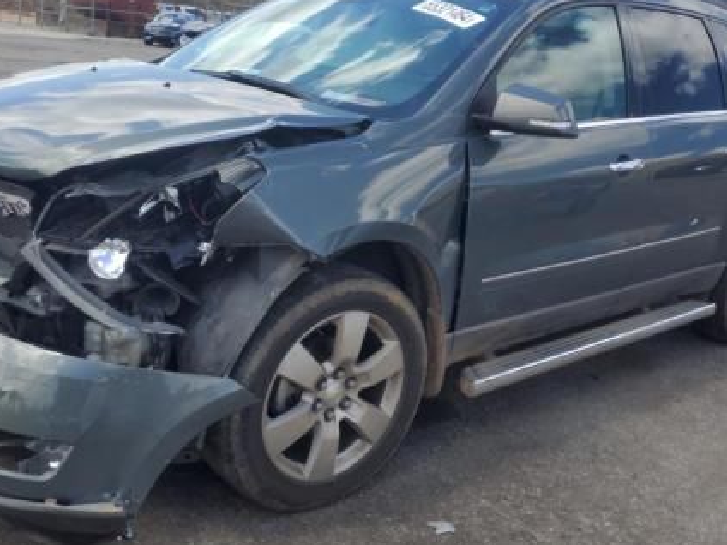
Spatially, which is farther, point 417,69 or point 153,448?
point 417,69

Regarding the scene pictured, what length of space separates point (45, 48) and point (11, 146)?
26.9 m

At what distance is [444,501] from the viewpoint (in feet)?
11.4

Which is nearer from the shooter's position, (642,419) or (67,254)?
(67,254)

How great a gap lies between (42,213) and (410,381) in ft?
4.53

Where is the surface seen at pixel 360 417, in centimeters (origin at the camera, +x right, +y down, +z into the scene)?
(-1, 49, 331)

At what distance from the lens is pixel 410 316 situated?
3347 mm

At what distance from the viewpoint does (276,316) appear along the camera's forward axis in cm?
296

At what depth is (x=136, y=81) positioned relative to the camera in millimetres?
3643

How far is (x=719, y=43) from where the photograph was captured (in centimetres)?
501

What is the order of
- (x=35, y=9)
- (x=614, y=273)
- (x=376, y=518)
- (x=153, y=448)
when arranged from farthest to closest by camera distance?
1. (x=35, y=9)
2. (x=614, y=273)
3. (x=376, y=518)
4. (x=153, y=448)

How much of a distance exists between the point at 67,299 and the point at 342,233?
0.85 meters

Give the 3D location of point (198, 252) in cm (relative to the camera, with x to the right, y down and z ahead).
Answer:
(-49, -6, 290)

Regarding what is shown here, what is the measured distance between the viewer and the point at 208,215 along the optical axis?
2955 millimetres

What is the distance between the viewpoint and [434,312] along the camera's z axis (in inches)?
139

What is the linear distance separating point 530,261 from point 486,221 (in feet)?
1.19

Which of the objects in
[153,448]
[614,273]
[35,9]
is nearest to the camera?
[153,448]

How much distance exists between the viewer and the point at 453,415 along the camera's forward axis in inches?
166

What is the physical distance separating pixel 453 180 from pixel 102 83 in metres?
1.33

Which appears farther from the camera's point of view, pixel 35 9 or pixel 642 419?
pixel 35 9

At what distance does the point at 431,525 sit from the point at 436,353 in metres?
0.64

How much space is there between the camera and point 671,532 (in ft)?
11.4

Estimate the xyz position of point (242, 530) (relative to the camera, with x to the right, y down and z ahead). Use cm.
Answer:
(-39, 83, 314)
